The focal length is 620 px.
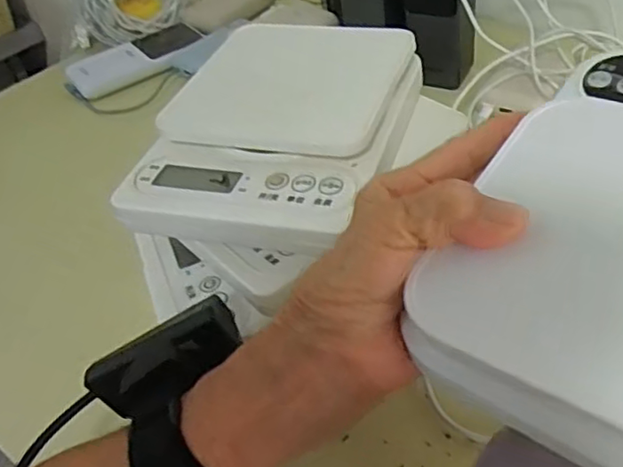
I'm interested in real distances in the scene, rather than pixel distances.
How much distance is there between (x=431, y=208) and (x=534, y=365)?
68mm

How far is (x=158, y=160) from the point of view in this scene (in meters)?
0.355

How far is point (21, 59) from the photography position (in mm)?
876

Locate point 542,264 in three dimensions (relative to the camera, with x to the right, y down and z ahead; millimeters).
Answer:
(87, 12, 222)

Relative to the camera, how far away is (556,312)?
21.2 cm

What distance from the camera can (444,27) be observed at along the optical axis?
555mm

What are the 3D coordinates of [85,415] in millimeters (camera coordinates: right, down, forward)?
(-111, 91, 326)

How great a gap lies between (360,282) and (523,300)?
6.2cm

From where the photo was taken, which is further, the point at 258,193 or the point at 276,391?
the point at 258,193

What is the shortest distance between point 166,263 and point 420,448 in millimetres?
190

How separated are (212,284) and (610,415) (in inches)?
9.73

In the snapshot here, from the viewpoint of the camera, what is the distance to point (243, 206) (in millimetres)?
321

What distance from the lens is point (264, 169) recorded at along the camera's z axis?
1.101 feet

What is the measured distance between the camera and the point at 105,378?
0.304 metres

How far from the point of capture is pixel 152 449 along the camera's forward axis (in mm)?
272

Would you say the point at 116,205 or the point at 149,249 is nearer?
the point at 116,205

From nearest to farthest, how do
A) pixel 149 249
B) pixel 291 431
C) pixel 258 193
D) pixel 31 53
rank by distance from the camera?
pixel 291 431, pixel 258 193, pixel 149 249, pixel 31 53

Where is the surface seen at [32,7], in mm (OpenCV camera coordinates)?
(-350, -288, 841)

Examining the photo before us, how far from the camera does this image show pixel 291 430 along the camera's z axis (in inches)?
10.38

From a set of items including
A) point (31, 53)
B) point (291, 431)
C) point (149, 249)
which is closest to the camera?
point (291, 431)

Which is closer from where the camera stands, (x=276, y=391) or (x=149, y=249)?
(x=276, y=391)

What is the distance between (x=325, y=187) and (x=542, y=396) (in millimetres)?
156

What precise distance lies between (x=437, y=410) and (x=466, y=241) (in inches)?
5.91
